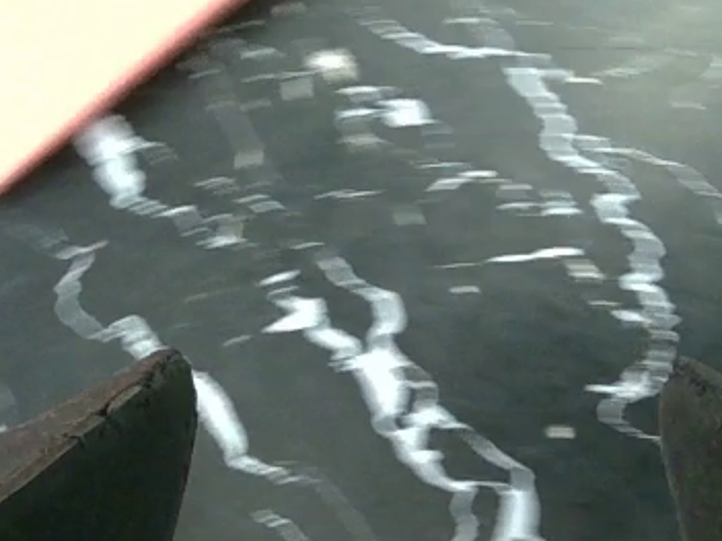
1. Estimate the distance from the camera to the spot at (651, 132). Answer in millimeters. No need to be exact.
approx. 186mm
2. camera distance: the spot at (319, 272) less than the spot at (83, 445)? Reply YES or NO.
NO
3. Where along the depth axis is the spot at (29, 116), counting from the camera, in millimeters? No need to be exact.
approx. 246mm
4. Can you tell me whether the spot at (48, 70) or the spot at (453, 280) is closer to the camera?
the spot at (453, 280)
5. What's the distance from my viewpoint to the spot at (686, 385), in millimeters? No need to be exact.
approx. 133mm
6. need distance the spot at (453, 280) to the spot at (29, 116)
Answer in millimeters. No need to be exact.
approx. 125mm
